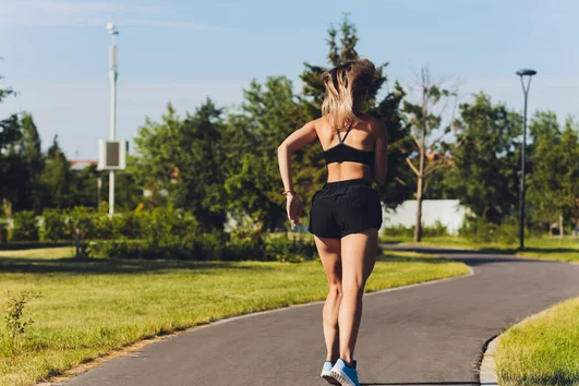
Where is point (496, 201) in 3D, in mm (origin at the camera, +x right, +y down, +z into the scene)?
(15276, 603, 64863)

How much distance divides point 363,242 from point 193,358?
2.63 metres

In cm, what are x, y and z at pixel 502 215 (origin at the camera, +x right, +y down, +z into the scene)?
(1639, 172, 6781)

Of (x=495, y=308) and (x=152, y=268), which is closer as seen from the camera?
(x=495, y=308)

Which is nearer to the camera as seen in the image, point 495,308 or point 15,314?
point 15,314

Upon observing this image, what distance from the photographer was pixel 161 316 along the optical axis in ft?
37.8

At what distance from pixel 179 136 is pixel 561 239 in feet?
95.6

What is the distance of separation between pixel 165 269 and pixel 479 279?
7.68 meters

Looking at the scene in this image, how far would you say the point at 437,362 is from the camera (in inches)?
315

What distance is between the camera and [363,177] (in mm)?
6196

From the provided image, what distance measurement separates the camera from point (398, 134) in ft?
103

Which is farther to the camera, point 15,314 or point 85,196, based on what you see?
point 85,196

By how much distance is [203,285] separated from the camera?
57.2 feet

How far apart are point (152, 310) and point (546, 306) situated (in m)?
6.29

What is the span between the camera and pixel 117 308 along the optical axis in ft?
42.2

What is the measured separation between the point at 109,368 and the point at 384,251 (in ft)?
96.4

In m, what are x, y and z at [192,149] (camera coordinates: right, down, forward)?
(-5.48, -2.43, 49.73)

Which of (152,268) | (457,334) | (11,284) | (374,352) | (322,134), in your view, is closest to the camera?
(322,134)

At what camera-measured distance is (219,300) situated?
14196 mm

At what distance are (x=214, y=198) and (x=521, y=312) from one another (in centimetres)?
3035

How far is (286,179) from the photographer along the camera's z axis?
6296 millimetres

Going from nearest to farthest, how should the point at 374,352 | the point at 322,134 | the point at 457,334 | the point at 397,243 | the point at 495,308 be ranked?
1. the point at 322,134
2. the point at 374,352
3. the point at 457,334
4. the point at 495,308
5. the point at 397,243

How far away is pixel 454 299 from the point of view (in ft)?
48.7
